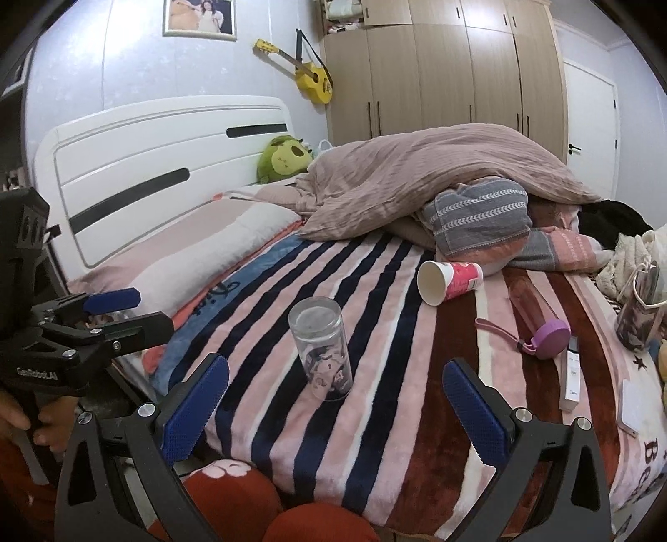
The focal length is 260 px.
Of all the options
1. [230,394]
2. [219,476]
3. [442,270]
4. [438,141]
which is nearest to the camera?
[219,476]

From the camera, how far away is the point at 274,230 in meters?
0.75

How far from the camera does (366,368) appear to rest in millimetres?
355

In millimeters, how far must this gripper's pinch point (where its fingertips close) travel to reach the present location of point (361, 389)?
228

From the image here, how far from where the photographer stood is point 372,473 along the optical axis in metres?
0.23

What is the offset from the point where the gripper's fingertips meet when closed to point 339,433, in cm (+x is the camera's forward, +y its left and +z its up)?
(14.6, -0.7, -14.5)

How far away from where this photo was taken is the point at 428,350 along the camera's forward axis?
0.36 m

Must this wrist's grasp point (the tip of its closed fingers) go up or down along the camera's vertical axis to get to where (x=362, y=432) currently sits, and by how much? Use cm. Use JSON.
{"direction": "down", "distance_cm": 14.3}

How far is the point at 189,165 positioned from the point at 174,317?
2.345 ft

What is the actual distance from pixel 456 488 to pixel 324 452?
167mm

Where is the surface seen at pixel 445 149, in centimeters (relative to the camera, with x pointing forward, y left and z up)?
(58.3, -31.2, 37.3)

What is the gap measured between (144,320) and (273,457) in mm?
256

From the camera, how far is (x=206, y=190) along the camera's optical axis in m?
0.93

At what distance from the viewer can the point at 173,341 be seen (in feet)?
1.36

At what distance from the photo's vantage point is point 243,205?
2.696 ft

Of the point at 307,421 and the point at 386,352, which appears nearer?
the point at 307,421

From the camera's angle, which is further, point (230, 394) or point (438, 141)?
point (438, 141)

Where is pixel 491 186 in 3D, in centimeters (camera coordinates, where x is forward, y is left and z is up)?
(46.7, -36.0, 22.2)

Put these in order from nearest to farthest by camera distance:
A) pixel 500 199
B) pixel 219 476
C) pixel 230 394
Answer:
pixel 219 476, pixel 230 394, pixel 500 199

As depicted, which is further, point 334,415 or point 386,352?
point 386,352

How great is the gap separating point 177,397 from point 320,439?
0.25 meters

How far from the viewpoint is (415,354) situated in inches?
14.10

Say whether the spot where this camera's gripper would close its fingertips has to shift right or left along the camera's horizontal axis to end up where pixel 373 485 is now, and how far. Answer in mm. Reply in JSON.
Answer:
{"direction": "right", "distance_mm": 46}

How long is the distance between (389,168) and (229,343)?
618mm

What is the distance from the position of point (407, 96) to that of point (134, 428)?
2.29 m

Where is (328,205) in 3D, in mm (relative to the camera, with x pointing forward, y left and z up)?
(750, 11, 240)

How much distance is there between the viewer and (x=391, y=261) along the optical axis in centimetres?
62.0
